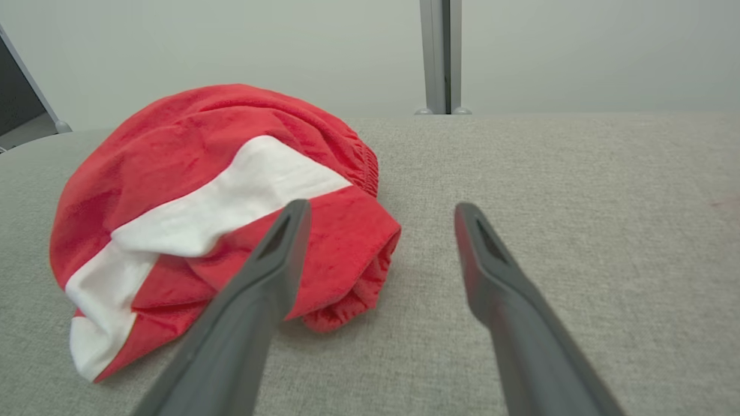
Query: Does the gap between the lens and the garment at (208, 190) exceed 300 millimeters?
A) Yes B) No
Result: B)
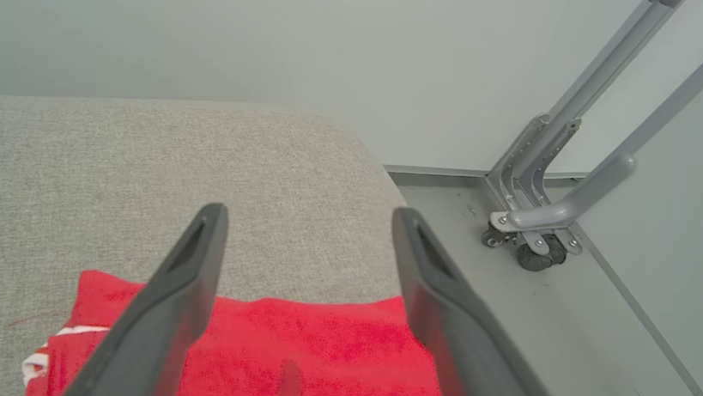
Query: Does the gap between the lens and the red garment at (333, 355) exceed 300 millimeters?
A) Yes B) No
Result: B)
